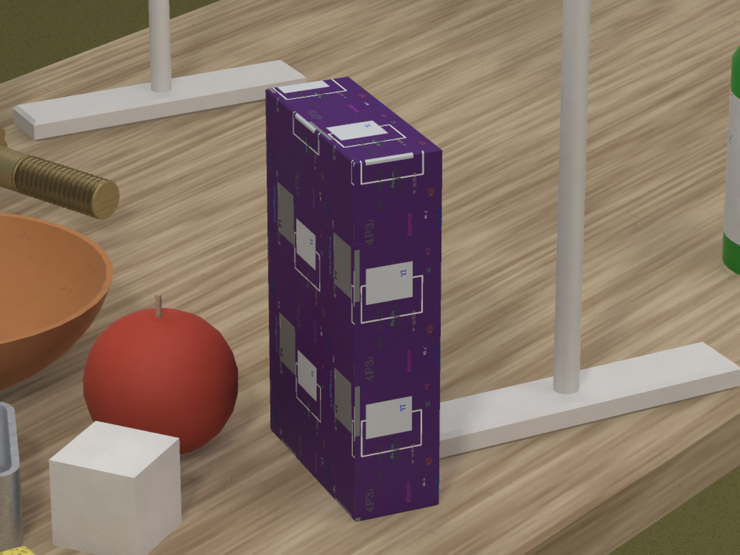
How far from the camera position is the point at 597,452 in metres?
1.259

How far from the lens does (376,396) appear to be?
1.184 metres

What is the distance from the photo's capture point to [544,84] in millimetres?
1674

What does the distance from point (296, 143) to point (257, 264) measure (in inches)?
9.97

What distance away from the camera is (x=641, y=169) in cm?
155.5

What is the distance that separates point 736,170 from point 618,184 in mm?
130

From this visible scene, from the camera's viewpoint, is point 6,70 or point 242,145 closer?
point 242,145

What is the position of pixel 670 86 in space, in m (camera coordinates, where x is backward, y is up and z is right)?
(-1.671, 0.106, 0.166)

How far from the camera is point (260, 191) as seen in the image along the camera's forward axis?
152.7cm

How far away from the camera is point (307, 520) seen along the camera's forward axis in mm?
1204

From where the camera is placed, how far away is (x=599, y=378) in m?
1.298

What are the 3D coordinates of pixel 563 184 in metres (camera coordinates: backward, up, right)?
(-1.247, 0.038, 0.080)

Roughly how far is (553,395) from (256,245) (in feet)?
0.769

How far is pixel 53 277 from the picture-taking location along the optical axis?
4.486 feet

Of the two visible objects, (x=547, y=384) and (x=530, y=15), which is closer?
(x=547, y=384)

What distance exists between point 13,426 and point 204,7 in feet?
2.072

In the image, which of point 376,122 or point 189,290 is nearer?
point 376,122
